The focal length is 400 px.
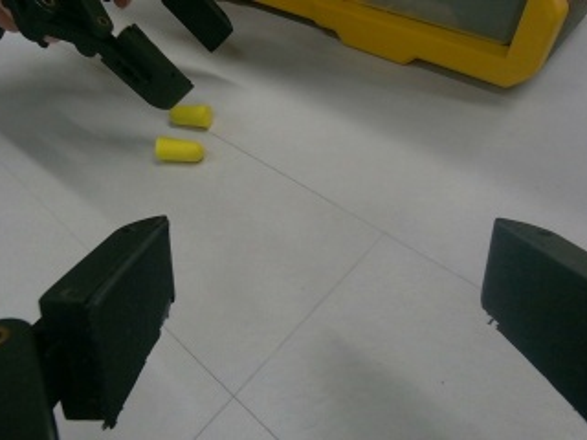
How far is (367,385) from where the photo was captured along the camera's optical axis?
138 mm

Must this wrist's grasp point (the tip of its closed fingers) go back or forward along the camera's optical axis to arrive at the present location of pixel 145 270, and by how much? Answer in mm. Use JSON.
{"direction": "back", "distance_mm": 31}

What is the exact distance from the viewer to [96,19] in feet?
0.57

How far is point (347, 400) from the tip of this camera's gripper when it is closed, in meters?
0.06

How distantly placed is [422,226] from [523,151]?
0.08 m

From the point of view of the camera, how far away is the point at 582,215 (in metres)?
0.18

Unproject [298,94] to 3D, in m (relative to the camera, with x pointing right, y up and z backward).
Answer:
(0.003, 0.080, -0.252)

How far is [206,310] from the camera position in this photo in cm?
15.9

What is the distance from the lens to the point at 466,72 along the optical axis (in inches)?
9.45

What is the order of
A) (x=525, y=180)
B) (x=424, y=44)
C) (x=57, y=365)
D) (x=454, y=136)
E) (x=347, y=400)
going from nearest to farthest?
(x=57, y=365), (x=347, y=400), (x=525, y=180), (x=454, y=136), (x=424, y=44)

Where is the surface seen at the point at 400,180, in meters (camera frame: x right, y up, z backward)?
(0.054, 0.020, -0.200)

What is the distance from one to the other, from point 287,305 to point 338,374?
0.03 meters

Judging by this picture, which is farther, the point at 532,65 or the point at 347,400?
the point at 532,65

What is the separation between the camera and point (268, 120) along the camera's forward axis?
237 mm

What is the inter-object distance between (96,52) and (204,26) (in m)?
0.09

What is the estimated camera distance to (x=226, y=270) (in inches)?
6.74

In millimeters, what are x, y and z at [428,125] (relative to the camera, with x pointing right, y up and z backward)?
(77, 54, -227)

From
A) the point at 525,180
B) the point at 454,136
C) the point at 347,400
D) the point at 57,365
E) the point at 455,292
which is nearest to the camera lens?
the point at 57,365

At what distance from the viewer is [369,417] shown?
0.13 metres

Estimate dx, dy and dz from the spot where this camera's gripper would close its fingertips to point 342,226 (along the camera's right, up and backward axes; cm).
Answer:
(1.4, 0.3, -7.1)

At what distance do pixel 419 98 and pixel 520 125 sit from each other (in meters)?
0.06

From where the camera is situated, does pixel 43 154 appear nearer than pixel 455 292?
No

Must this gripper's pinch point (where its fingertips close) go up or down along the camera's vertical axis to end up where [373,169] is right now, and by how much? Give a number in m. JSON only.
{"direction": "up", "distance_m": 0.032}

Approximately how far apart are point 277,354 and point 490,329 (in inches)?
3.16

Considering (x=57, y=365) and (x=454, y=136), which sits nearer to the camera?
(x=57, y=365)

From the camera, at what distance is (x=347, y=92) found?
25.2 centimetres
